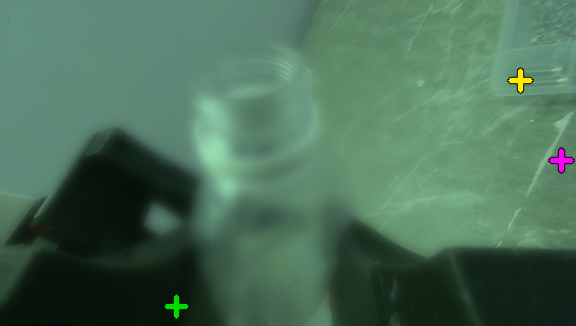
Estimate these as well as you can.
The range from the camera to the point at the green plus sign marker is 7 cm.
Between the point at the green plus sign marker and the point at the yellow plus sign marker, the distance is 39 cm.
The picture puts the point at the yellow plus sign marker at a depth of 32 cm.
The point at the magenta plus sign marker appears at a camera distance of 31 cm.
